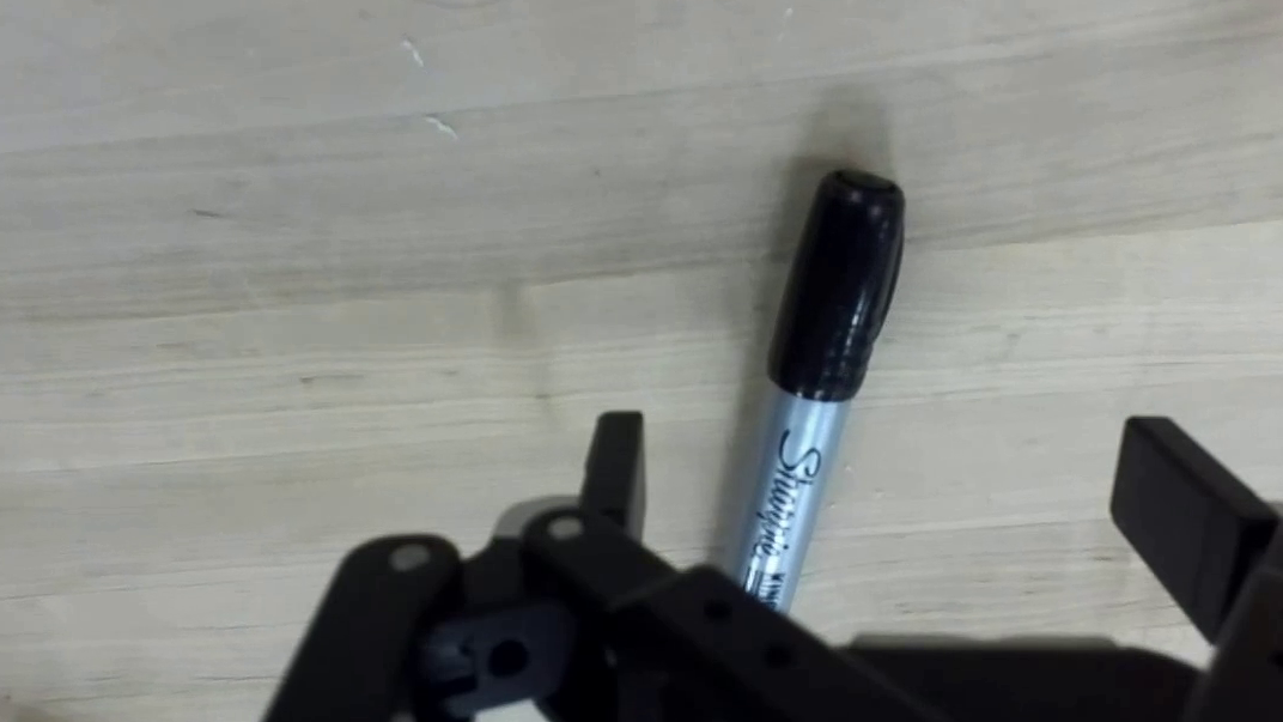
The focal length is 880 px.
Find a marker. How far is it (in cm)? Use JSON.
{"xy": [843, 273], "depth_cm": 18.9}
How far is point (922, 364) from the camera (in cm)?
22.3
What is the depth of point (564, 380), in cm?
22.5
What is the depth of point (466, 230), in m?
0.206
